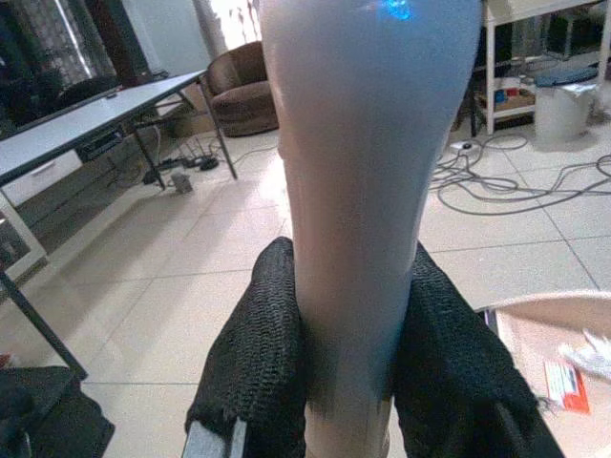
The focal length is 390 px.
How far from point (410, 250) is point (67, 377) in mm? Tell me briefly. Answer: It comes to 1152 mm.
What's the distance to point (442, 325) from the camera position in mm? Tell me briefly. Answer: About 61 mm from the camera.
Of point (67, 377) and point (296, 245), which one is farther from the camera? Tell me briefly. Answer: The farther one is point (67, 377).
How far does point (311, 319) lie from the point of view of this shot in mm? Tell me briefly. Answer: It's about 65 mm away.
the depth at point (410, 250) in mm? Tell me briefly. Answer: Close to 65 mm.
